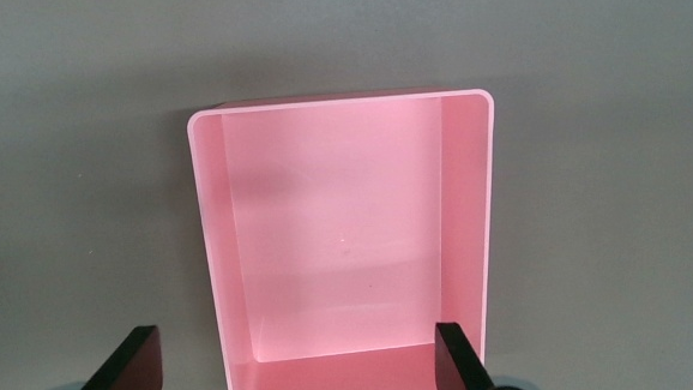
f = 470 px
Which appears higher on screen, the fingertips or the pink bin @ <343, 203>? In the picture, the pink bin @ <343, 203> appears higher than the fingertips.
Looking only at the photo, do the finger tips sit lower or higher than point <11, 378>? In the photo, the finger tips appear higher than point <11, 378>.
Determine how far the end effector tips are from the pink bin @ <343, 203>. About 32.3 cm from the pink bin @ <343, 203>.
